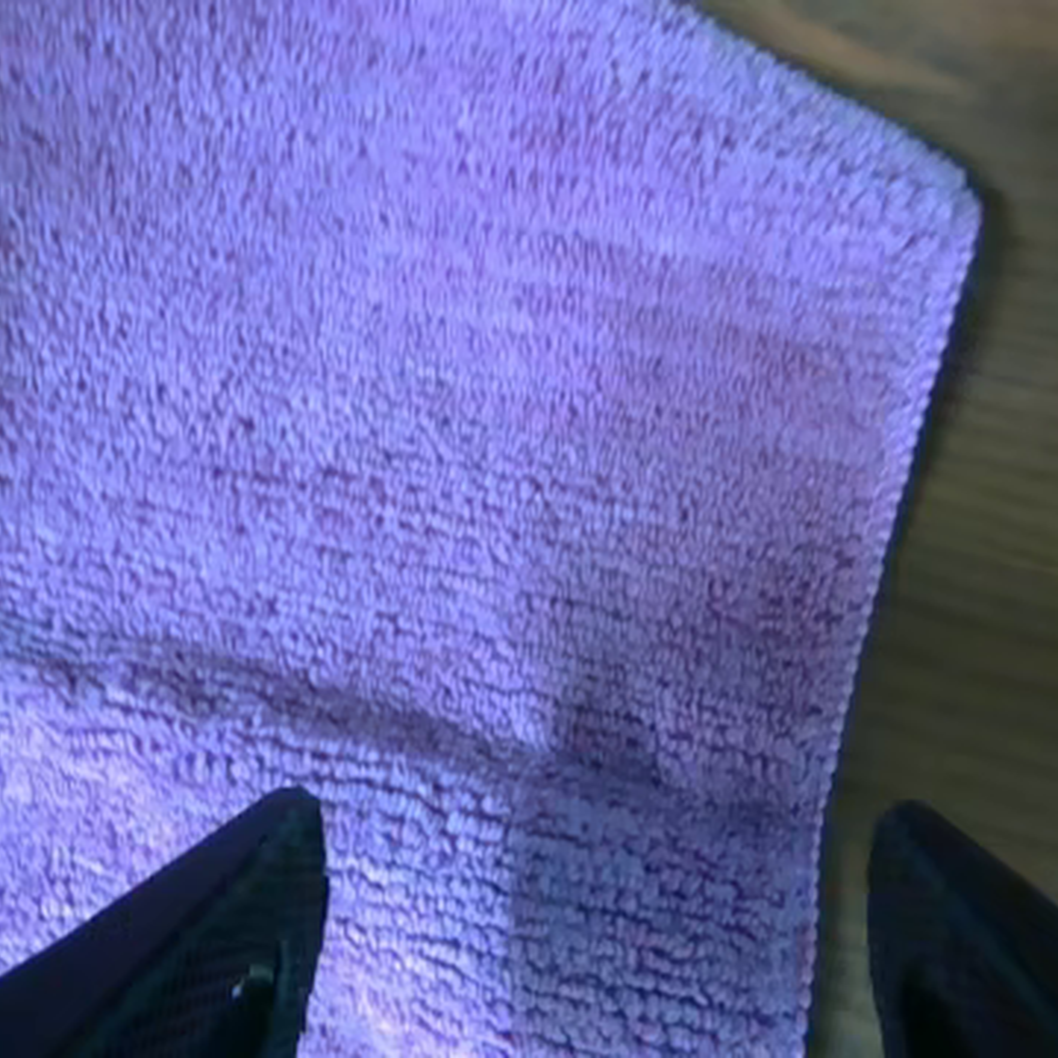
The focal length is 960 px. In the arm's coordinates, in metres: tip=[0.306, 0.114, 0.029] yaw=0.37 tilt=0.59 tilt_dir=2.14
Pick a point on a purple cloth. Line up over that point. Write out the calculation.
Purple cloth: pixel (298, 362)
Going straight down, the gripper lands at: (631, 814)
Gap right in the image ≈ -0.052 m
Gap up in the image ≈ 0.066 m
Image right, in the arm's axes = (cos(yaw), sin(yaw)) = (cos(0.37), sin(0.37)) = (0.932, 0.362)
Image up, in the arm's axes = (-sin(yaw), cos(yaw)) = (-0.362, 0.932)
Move = gap right × image right + gap up × image up = -0.052 × (0.932, 0.362) + 0.066 × (-0.362, 0.932) = (-0.072, 0.043) m
New position = tip + move = (0.306, 0.114) + (-0.072, 0.043) = (0.234, 0.157) m
Length of the move = √((-0.072)² + 0.043²) = 0.084 m
Already lined up (within 0.02 m)? 0.084 ≥ 0.02, so no
